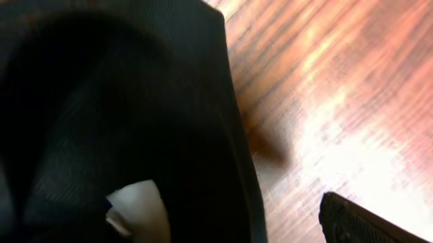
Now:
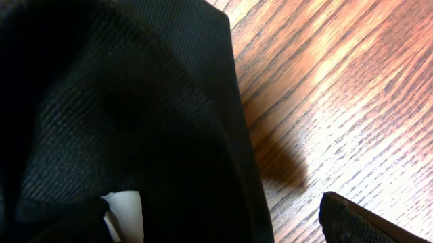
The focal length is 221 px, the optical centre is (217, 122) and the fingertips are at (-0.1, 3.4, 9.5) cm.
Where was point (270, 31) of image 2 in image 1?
[261, 25]
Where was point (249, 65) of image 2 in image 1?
[241, 57]
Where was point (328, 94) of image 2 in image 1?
[314, 84]
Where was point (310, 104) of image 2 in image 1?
[297, 93]
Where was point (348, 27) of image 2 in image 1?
[333, 21]
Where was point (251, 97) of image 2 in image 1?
[243, 87]
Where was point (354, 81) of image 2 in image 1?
[338, 72]
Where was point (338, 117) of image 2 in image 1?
[324, 106]
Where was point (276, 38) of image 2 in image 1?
[266, 32]
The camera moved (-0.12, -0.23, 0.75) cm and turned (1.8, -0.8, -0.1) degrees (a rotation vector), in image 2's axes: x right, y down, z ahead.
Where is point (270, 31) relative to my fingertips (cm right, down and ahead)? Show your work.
Same point in image 1: (261, 25)
Lens distortion: small
Without the rotation = (261, 25) rotated by (-1.8, 0.8, 0.1) degrees = (264, 33)
Parallax in x = 264 - 270 = -6 px, too small to triangulate
Estimated depth ≈ 9.1 cm
Right of the camera = (x - centre x) · depth / focal length = (270 - 217) · 9.1 / 221 = 2.2 cm
Down from the camera = (y - centre y) · depth / focal length = (31 - 122) · 9.1 / 221 = -3.7 cm
From the fingertips = (right, down, depth) - fingertips = (2.2, -3.7, 9.1) - (-0.1, 3.4, 9.5) = (2.3, -7.1, -0.4) cm
Would the fingertips close on that exact spot? no
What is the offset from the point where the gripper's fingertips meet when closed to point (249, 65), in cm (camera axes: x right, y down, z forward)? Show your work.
Same point in image 1: (241, 57)
Lens distortion: small
Without the rotation = (241, 57) rotated by (-1.8, 0.8, 0.1) degrees = (244, 64)
Parallax in x = 244 - 249 = -5 px, too small to triangulate
Estimated depth ≈ 9.5 cm
Right of the camera = (x - centre x) · depth / focal length = (249 - 217) · 9.5 / 221 = 1.4 cm
Down from the camera = (y - centre y) · depth / focal length = (65 - 122) · 9.5 / 221 = -2.5 cm
From the fingertips = (right, down, depth) - fingertips = (1.4, -2.5, 9.5) - (-0.1, 3.4, 9.5) = (1.5, -5.9, 0.0) cm
Would the fingertips close on that exact spot? no
